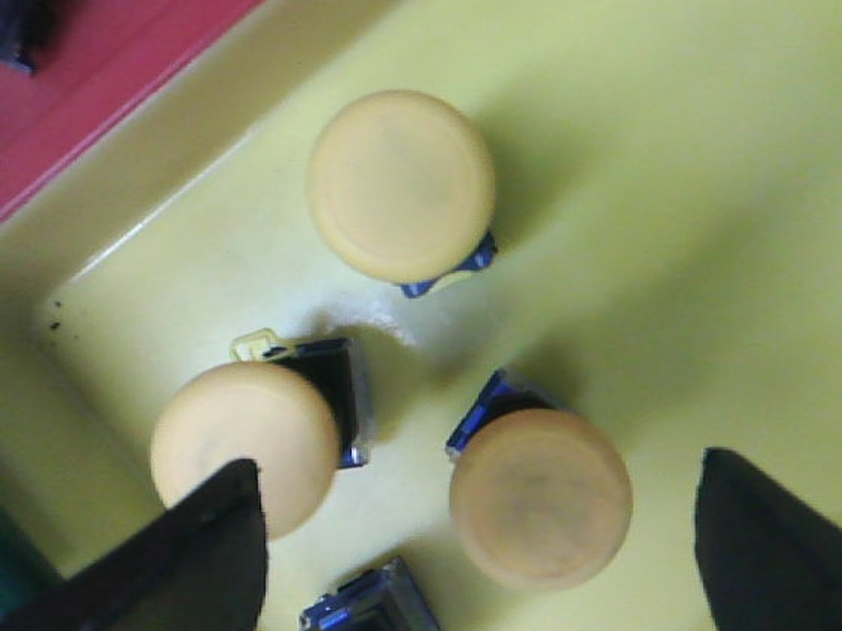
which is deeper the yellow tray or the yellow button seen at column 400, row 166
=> yellow tray
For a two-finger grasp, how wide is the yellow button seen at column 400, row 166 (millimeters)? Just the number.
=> 38
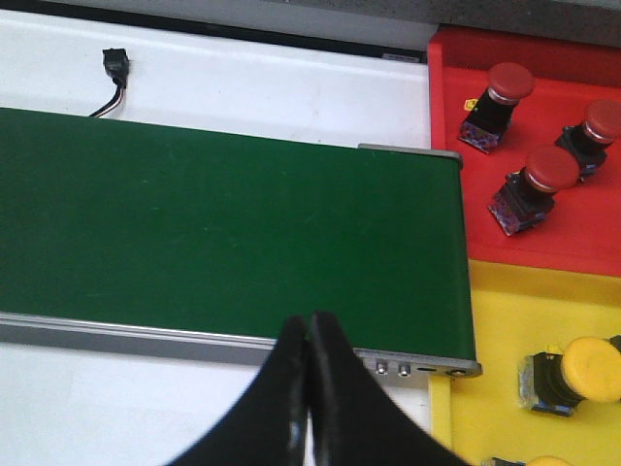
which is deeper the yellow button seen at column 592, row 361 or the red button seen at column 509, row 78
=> red button
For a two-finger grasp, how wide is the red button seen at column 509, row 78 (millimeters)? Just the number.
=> 35
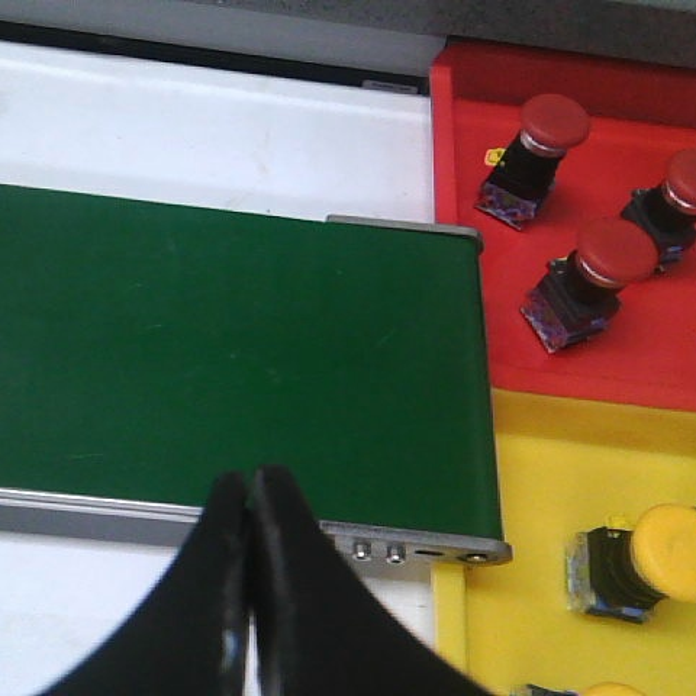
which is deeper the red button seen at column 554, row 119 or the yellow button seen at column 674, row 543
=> red button
